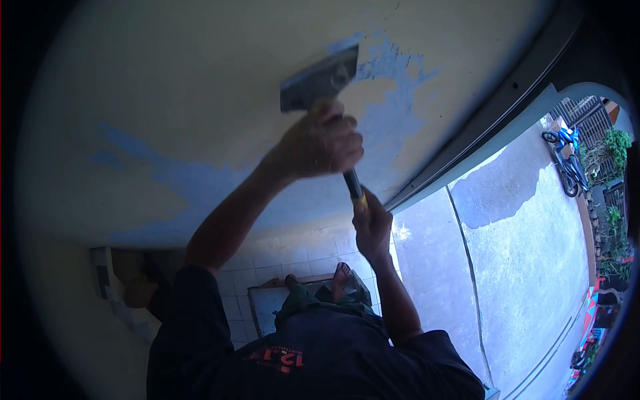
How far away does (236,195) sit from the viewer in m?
0.275

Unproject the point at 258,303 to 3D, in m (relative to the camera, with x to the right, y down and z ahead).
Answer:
(-0.549, 0.867, 1.404)

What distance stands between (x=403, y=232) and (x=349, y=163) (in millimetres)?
2237

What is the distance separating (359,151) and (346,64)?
106 millimetres

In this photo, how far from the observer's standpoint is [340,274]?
1.338 meters

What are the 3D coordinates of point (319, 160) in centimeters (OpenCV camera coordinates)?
(-0.9, -3.8, 22.8)

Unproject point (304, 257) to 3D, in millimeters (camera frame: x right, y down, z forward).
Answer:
(-255, 680, 2138)

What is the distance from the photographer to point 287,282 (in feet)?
4.510

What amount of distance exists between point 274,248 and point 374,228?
79.25 inches

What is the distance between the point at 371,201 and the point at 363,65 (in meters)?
0.203

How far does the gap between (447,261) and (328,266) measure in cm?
151.9

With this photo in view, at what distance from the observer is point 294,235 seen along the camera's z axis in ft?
6.848

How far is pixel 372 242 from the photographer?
339 millimetres

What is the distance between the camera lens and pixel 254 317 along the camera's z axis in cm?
137.5

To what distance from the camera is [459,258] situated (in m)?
2.202

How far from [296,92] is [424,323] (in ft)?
9.488

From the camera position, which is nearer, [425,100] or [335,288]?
[425,100]

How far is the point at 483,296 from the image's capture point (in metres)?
2.213

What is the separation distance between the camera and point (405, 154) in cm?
53.1
